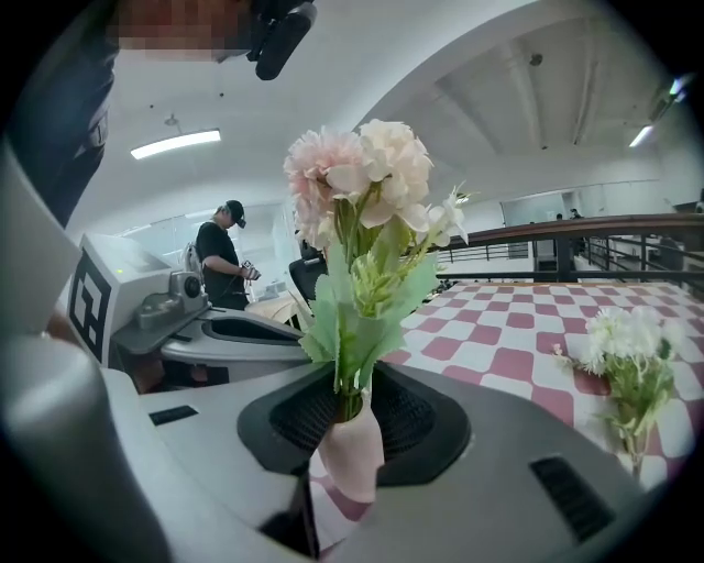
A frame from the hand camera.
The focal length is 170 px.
Input: camera to the surface at [289, 351] longer than camera to the surface at [270, 172]? Reply YES or NO.
Output: NO
Input: From this vantage point, how far off is the surface at [501, 262]? (Unit: feet) Just the number.
Output: 12.6
Input: How far is it from the surface at [496, 188] over to the surface at [485, 214]? (Unit: feet) Just the number.
Output: 2.8
Input: Who's farther from the camera here, the surface at [496, 188] or the surface at [281, 362]?
Output: surface at [496, 188]
Input: Which lies at the greater depth: the surface at [485, 214] or the surface at [249, 176]?
Output: surface at [485, 214]
Input: How much distance lies between the surface at [249, 176] and the surface at [289, 351], point to point? (Unit: feet) Just the number.
Output: 11.4
